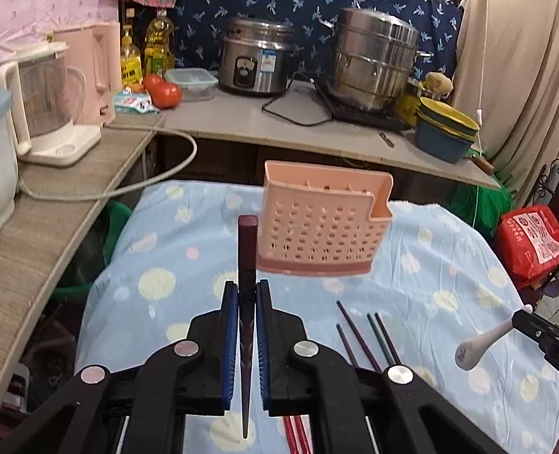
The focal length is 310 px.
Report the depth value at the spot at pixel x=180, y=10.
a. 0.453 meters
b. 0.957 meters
b
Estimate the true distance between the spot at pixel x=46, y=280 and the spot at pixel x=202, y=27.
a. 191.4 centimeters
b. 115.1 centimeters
b
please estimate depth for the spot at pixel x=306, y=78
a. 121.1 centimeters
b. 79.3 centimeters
a
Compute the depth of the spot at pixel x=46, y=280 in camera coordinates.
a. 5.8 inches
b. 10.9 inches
b
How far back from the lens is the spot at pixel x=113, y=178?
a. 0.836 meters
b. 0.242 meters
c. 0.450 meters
c
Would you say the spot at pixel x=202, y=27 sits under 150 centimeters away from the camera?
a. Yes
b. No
a
